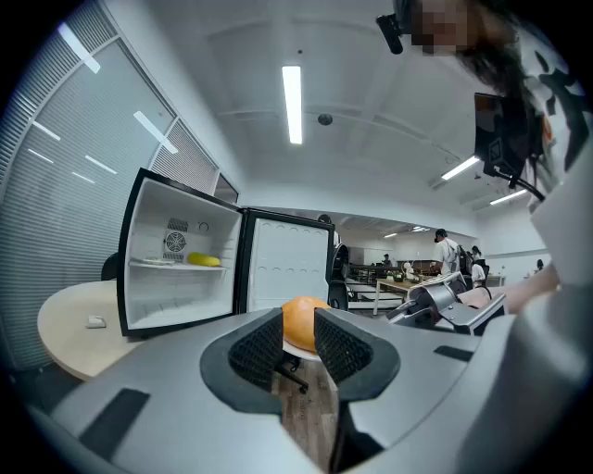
(1) What's the as-the-crow-flies distance from the spot at pixel (x=320, y=140) to the spot at pixel (x=404, y=321) in metres? Answer in JSON.
Solution: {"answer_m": 3.25}
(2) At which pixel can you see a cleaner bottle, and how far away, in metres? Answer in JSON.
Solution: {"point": null, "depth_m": null}
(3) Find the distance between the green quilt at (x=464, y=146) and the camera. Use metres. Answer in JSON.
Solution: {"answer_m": null}
